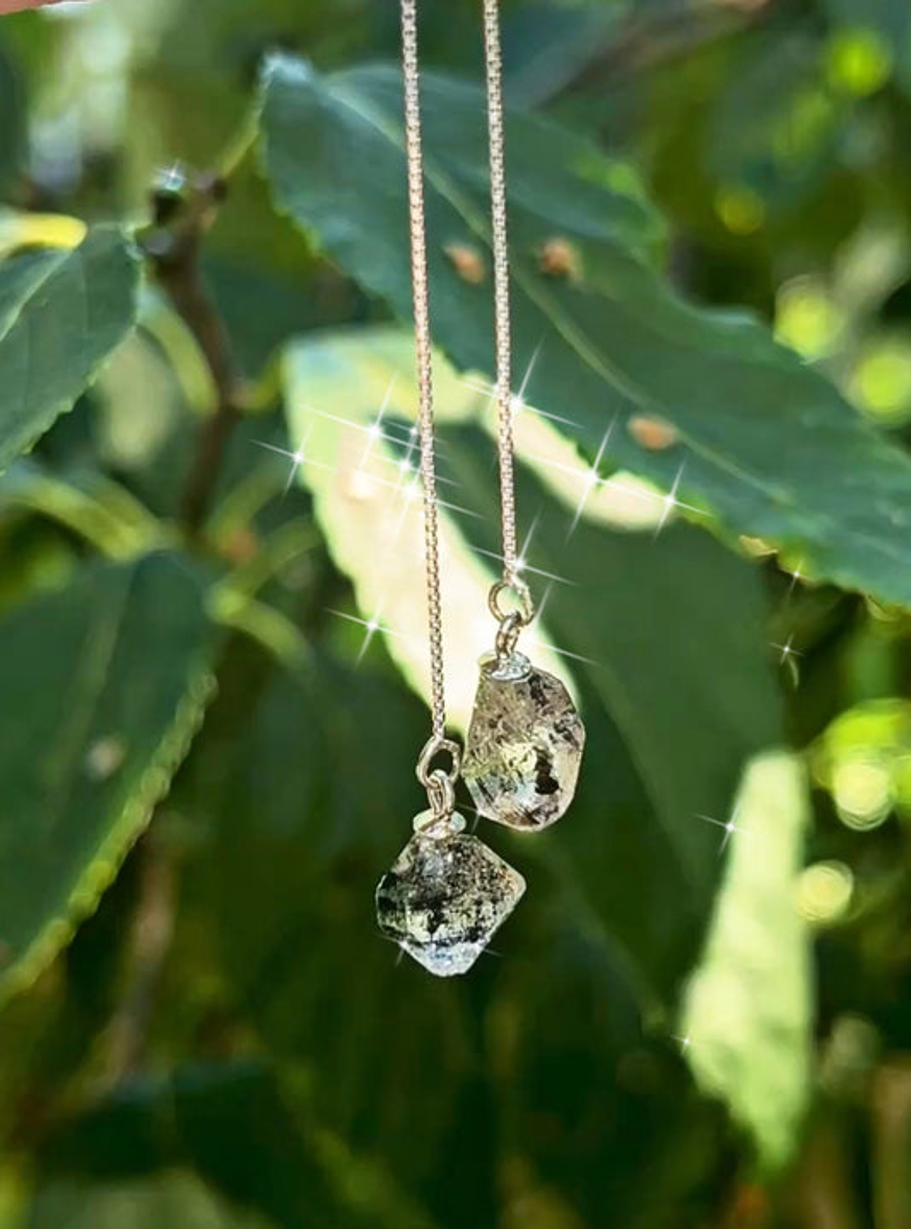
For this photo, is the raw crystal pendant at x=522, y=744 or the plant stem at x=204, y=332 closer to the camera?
the raw crystal pendant
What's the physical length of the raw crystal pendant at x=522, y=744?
roughly 1 cm
